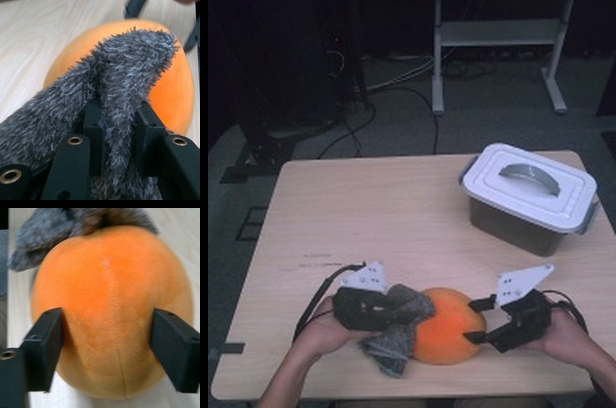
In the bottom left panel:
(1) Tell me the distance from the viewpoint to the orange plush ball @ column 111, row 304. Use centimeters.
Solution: 9.6 centimeters
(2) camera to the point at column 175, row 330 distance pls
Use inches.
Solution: 2.9 inches
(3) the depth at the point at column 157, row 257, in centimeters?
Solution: 11.9 centimeters
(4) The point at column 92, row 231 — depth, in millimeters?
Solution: 131 millimeters
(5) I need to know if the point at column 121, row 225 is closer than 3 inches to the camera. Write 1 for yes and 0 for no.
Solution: 0
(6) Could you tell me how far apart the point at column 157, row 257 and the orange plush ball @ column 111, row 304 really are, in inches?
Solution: 1.9 inches
